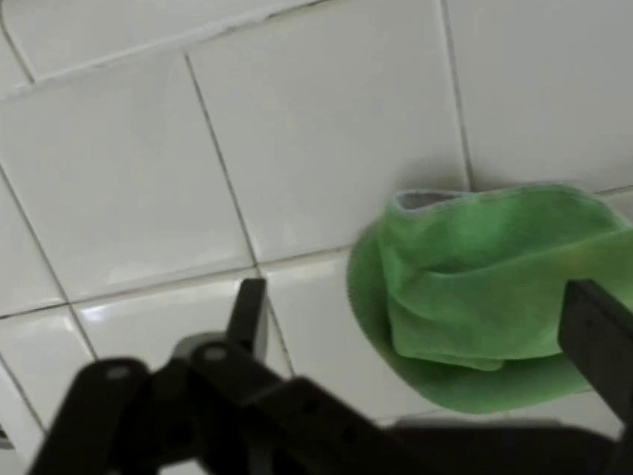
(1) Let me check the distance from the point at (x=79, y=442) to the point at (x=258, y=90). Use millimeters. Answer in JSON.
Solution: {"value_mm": 185}
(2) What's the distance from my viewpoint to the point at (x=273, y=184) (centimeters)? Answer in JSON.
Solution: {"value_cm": 26.3}
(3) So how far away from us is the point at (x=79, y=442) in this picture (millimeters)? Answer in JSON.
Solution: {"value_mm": 89}
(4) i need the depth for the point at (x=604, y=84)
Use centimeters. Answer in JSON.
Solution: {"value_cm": 23.0}
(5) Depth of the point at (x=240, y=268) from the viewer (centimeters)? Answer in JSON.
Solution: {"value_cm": 28.4}
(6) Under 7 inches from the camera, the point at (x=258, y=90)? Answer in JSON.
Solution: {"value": false}
